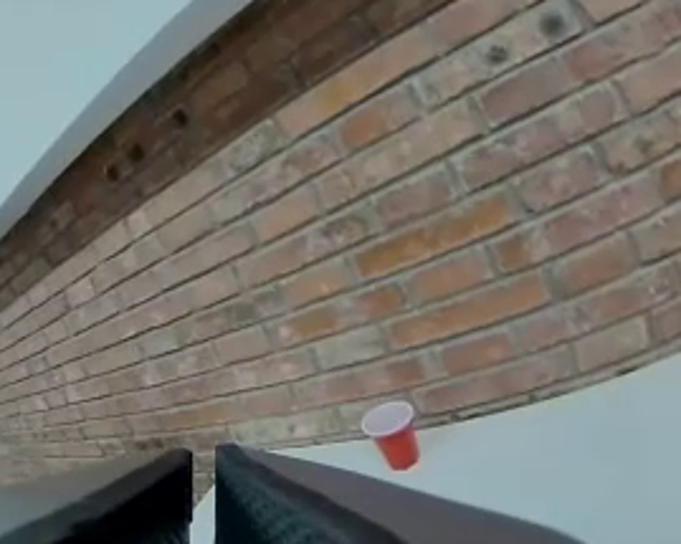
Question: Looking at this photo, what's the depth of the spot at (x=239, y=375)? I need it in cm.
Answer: 72.7cm

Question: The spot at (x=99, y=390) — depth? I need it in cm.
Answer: 85.9cm

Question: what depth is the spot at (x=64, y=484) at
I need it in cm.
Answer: 6.2cm

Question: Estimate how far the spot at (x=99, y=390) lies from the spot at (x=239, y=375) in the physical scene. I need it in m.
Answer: 0.468m

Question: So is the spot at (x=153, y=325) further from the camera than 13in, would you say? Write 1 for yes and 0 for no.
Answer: 1

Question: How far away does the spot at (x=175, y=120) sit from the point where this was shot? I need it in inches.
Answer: 24.2in

